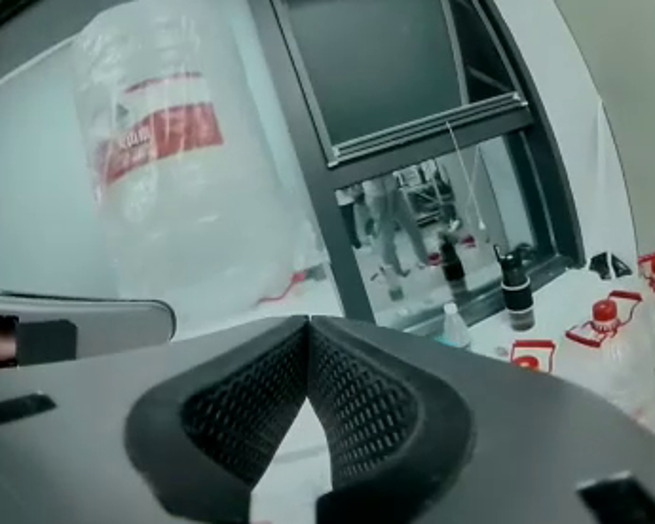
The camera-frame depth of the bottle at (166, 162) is 0.278 m.
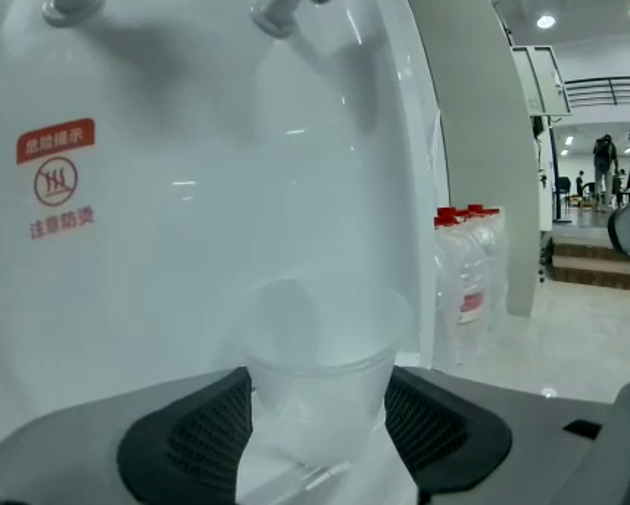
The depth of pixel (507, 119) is 0.672 m.
